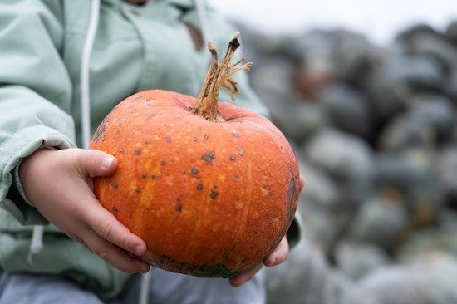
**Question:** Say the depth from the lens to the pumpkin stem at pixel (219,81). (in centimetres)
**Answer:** 71.2cm

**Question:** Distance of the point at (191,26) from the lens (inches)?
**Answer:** 38.9in

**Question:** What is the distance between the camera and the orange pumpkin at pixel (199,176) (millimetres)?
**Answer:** 669mm

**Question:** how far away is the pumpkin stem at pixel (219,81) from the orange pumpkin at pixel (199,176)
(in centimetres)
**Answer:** 9.1cm

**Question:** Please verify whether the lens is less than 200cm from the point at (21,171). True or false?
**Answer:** True

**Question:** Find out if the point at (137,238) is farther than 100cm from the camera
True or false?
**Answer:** False

